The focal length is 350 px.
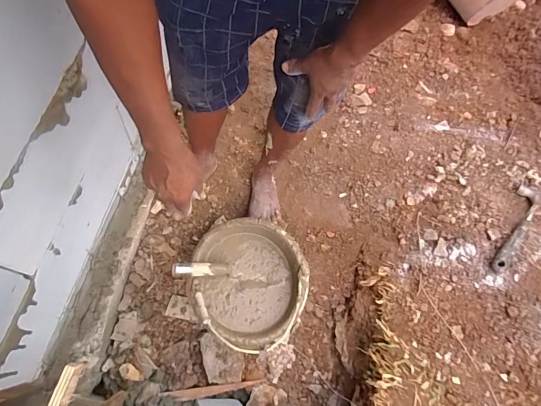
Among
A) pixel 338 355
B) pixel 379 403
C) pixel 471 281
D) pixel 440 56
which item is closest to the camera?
pixel 379 403

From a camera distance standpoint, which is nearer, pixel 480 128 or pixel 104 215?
pixel 104 215

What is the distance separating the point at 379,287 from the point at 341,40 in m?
0.63

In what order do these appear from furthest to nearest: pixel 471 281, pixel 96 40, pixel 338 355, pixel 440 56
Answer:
pixel 440 56 > pixel 338 355 > pixel 471 281 > pixel 96 40

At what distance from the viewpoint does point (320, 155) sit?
3.621 ft

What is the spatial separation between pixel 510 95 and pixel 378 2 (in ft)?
3.13

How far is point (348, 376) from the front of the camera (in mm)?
1000

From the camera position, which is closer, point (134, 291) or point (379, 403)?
point (379, 403)

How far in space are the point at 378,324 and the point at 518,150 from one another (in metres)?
0.65

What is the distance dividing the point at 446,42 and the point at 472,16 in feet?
0.35

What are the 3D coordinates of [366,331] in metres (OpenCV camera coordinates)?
(0.248, 0.333, 0.917)

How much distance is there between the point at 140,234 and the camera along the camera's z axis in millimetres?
1035

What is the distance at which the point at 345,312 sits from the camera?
39.29 inches

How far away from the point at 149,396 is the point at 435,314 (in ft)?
2.52

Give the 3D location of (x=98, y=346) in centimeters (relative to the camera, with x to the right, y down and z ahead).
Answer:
(-44.6, 37.1, 91.8)

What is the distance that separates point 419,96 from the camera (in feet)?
3.55

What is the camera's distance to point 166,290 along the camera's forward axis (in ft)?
3.40

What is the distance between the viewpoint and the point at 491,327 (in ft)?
2.76

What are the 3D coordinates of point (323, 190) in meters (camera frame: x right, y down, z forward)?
(0.161, -0.037, 1.076)

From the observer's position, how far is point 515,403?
2.619 ft

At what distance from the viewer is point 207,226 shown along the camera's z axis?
1.09 m

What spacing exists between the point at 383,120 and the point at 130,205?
2.584 feet
